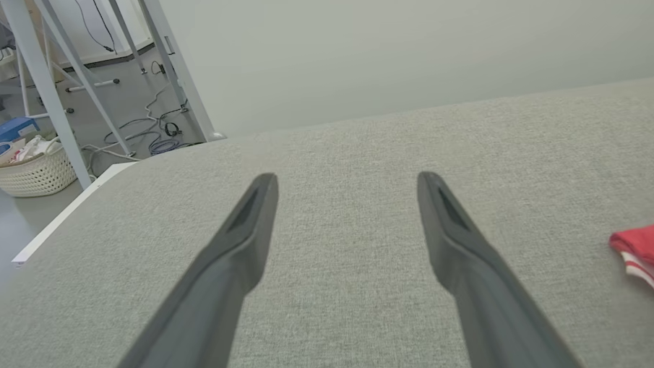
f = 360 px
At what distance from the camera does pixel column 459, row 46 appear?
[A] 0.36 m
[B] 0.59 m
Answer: B
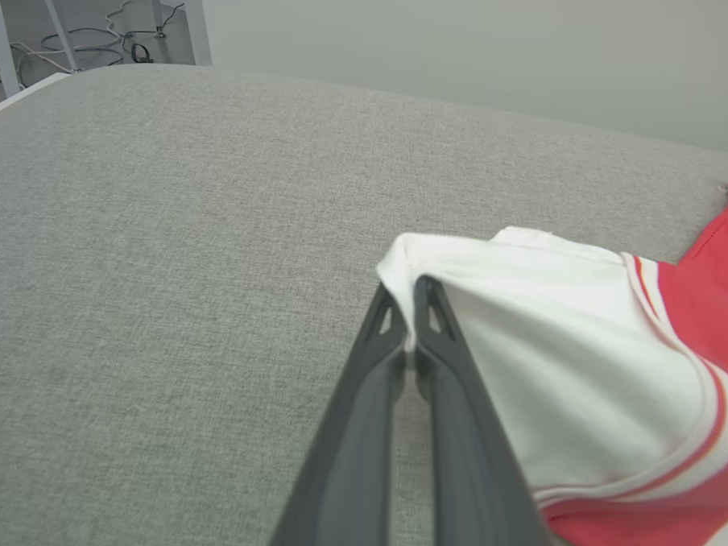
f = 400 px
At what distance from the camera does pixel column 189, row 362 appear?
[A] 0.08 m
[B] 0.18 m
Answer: B
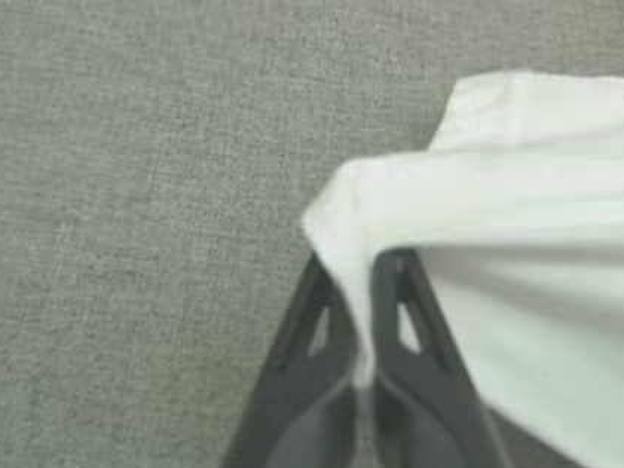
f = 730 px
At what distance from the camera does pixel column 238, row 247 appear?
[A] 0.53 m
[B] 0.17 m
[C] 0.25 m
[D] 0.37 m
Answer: B
